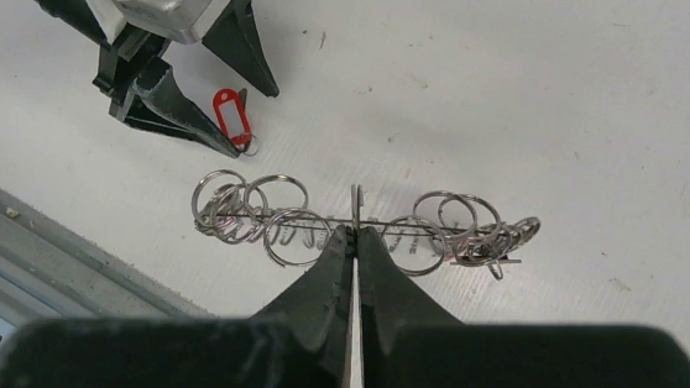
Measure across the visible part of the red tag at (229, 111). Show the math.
Real span ≈ 4.9 cm
Endpoints: (222, 89), (241, 144)
Span in pixels = √((241 − 222)² + (144 − 89)²) = 58 px
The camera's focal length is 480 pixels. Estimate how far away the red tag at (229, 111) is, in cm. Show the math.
Depth = focal length × real span / span in pixels = 480 × 4.9 / 58 = 40.6 cm
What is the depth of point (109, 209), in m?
0.390
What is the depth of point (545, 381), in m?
0.032
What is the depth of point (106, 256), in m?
0.389
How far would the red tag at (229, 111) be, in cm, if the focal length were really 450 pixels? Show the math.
Depth = focal length × real span / span in pixels = 450 × 4.9 / 58 = 38.0 cm
